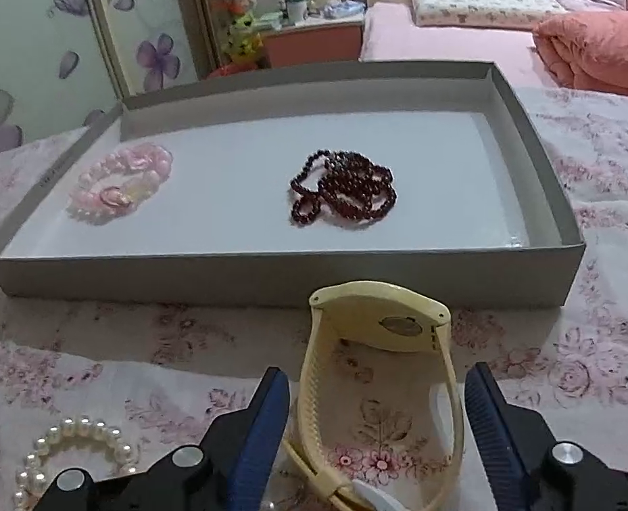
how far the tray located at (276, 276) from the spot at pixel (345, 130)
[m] 0.157
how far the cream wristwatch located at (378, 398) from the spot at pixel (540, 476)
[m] 0.079
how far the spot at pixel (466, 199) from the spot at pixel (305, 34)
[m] 1.763
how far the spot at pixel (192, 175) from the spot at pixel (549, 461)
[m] 0.261
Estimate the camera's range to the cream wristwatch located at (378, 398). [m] 0.139
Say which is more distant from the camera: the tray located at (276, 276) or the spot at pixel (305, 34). spot at pixel (305, 34)
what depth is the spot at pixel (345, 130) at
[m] 0.279
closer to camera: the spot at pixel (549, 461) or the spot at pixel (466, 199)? spot at pixel (549, 461)
